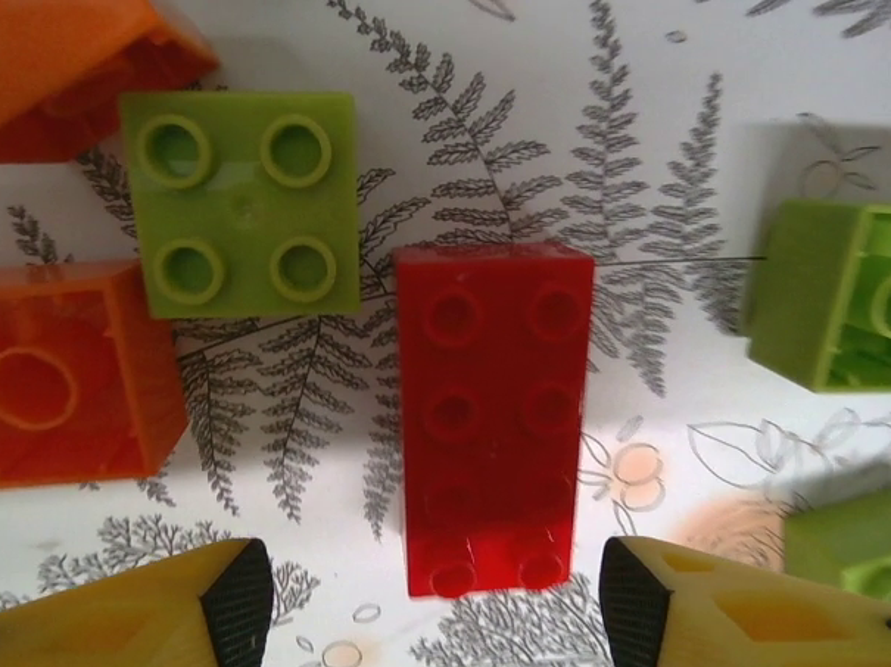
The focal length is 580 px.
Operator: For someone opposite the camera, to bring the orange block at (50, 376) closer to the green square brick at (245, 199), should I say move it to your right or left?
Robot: Left.
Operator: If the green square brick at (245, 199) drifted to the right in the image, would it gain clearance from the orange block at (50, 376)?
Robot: Yes.
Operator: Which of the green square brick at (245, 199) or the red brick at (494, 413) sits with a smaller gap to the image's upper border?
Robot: The green square brick.
